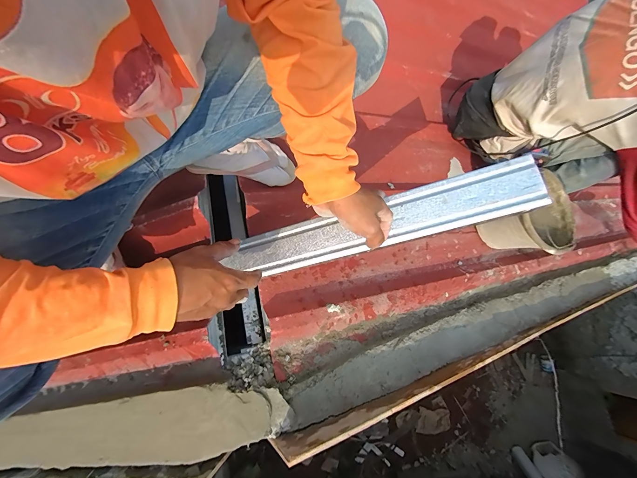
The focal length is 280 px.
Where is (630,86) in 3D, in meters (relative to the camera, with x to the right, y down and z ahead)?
(0.634, -0.309, 0.559)

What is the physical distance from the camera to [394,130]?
0.856m

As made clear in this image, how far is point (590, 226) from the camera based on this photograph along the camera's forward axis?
4.050 ft

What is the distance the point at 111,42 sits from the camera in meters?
0.157

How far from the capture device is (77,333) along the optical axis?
220 mm

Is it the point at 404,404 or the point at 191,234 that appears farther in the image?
the point at 191,234

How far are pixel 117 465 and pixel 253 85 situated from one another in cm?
66.1

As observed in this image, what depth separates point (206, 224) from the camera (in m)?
0.571

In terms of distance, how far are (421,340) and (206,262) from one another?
509 mm

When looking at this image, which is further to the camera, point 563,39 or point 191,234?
point 563,39

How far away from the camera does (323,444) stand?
1.347 feet

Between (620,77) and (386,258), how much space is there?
1.987 ft

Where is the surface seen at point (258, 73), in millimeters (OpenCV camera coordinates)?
(-77, -212, 353)

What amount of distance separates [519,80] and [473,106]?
5.20 inches

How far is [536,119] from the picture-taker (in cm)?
69.8

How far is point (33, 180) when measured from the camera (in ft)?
0.653

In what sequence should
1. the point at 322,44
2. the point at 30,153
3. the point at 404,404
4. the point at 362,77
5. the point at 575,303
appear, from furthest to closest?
the point at 575,303
the point at 404,404
the point at 362,77
the point at 322,44
the point at 30,153

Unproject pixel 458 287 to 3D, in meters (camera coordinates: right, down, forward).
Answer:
(0.369, 0.128, 0.723)

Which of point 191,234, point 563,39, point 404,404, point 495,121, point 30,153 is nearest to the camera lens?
point 30,153

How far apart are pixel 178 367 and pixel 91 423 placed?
0.607 feet

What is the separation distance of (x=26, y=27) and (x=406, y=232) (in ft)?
1.308

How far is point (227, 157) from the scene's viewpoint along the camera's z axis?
55.5 centimetres

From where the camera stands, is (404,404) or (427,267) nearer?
(404,404)
